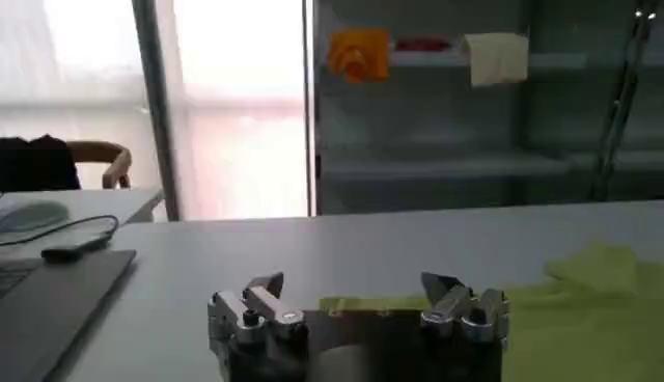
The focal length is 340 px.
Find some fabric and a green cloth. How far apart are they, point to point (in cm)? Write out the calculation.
Fabric: at (358, 55), depth ≈ 101.0 cm
Green cloth: at (586, 319), depth ≈ 33.8 cm
Gap across the image ≈ 56.5 cm
Depth gap = 101.0 − 33.8 = 67.2 cm
Total distance = √(gap across the image² + depth gap²) = √(56.5² + 67.2²) = 87.8 cm
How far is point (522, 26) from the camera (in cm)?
142.9
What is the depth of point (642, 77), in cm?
154.3
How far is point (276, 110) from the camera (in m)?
1.616
